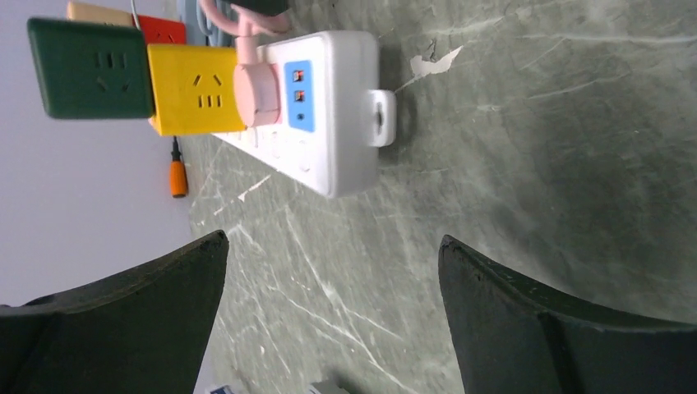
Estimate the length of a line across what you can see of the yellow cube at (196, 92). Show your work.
Physical span: about 5.8 cm
Opposite edges: (194, 46), (198, 132)
Apparent span = sqrt((198 - 194)^2 + (132 - 46)^2) = 86 px
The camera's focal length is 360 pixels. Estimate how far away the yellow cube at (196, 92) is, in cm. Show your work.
Distance from the camera = focal length * physical span / apparent span = 360 * 5.8 / 86 = 24.3 cm
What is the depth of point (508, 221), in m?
0.153
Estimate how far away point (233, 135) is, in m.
0.282
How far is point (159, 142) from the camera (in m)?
0.649
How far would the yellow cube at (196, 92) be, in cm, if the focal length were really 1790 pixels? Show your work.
Distance from the camera = focal length * physical span / apparent span = 1790 * 5.8 / 86 = 120.7 cm
